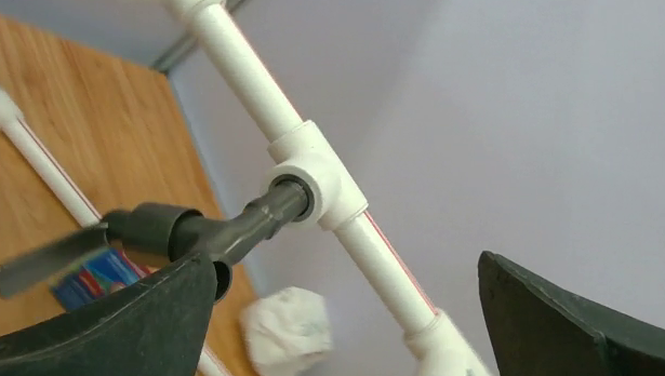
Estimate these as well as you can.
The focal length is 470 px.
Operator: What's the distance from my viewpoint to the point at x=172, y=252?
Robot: 197 mm
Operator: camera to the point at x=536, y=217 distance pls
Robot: 625 mm
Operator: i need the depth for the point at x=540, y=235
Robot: 621 mm
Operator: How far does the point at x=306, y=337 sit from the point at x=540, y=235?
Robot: 356 mm
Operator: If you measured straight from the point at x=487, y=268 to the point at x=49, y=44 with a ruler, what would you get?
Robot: 783 mm
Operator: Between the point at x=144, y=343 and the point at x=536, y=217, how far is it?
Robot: 615 mm
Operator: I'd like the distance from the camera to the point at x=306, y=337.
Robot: 654 mm
